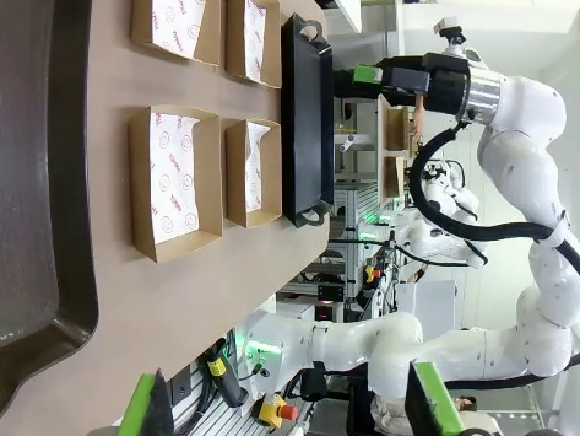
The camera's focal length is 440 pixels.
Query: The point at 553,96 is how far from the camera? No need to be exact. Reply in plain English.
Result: Looks like 23 inches.
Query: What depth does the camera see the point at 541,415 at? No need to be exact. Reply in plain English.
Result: Around 159 inches.
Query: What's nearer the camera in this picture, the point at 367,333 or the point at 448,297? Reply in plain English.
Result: Closer: the point at 367,333
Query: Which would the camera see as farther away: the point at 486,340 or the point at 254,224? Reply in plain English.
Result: the point at 486,340
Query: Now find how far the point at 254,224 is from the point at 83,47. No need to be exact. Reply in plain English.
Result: Just about 15 inches.
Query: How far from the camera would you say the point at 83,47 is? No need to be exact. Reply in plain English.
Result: Roughly 11 inches from the viewpoint.
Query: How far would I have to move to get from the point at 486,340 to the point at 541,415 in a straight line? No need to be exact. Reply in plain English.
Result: Somewhere around 176 inches.
